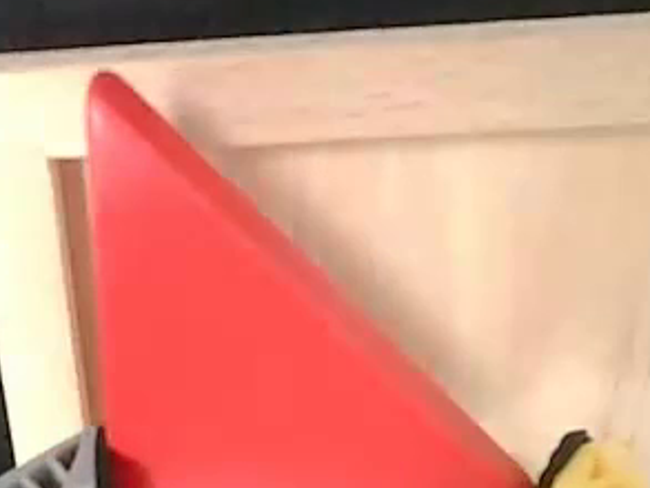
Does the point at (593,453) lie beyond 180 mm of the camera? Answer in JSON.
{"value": false}
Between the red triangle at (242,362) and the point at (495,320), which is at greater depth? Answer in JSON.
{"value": "point at (495,320)"}
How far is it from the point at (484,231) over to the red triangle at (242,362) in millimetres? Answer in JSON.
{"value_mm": 34}
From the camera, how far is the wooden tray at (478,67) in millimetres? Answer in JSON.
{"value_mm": 111}
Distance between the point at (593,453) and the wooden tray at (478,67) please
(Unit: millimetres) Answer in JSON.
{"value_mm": 46}
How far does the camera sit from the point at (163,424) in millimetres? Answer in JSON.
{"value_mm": 109}
